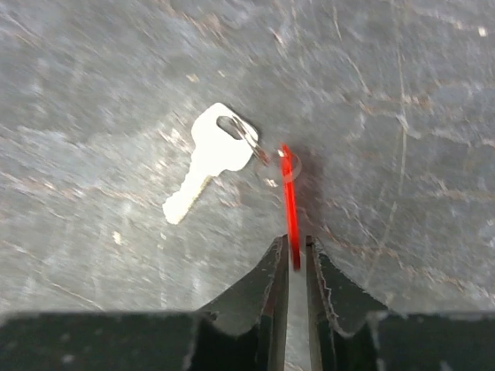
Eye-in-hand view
tool tip to the silver key seen at (x=223, y=153), distance please
[mm] -> 47 mm
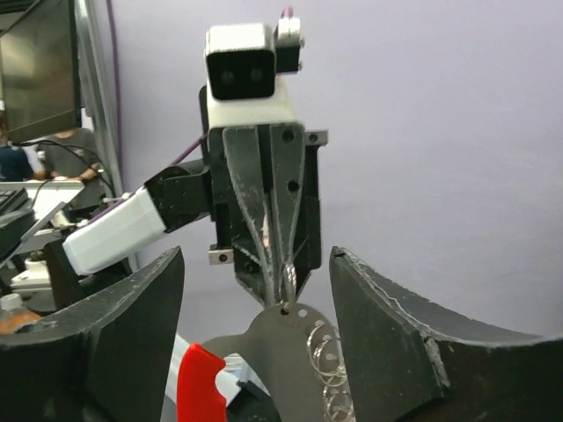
tool tip to the red-headed key seen at (x=201, y=402), distance please
[mm] -> 81 mm
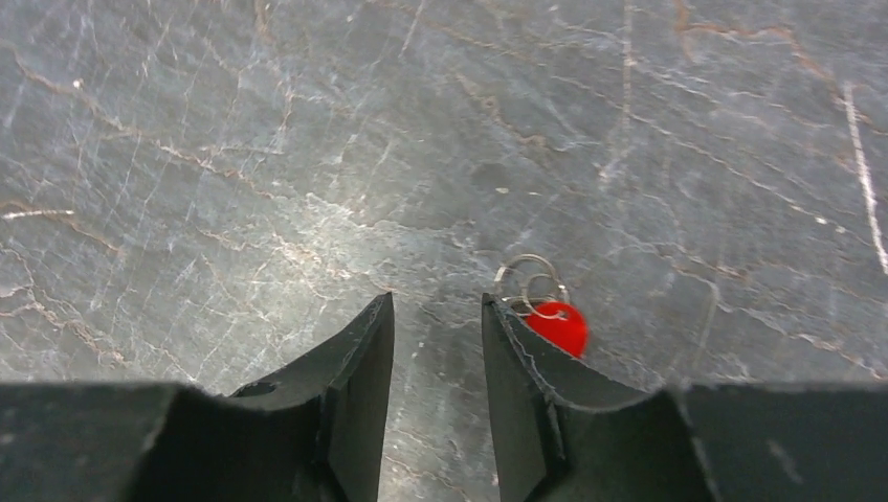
tool tip to the red tag seen at (x=562, y=329), distance please
[mm] -> 50 mm
